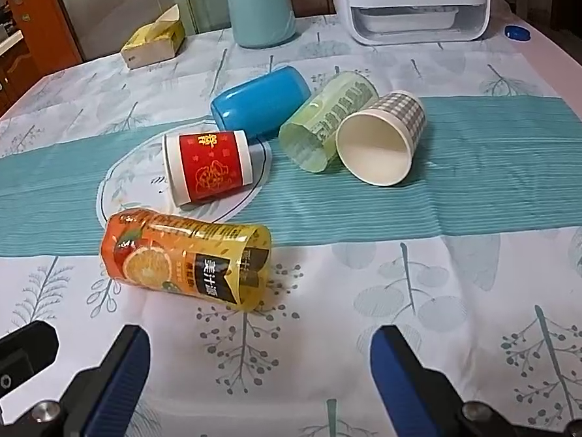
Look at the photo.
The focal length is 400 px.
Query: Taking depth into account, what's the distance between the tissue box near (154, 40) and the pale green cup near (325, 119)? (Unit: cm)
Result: 47.2 cm.
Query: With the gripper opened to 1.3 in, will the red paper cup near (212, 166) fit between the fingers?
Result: No.
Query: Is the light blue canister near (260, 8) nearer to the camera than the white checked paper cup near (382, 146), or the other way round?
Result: The white checked paper cup.
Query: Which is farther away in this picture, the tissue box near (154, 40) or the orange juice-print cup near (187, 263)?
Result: The tissue box.
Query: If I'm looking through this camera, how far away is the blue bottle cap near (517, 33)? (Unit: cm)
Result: 53.4 cm.
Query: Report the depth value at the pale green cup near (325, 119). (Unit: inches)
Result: 13.8 in.
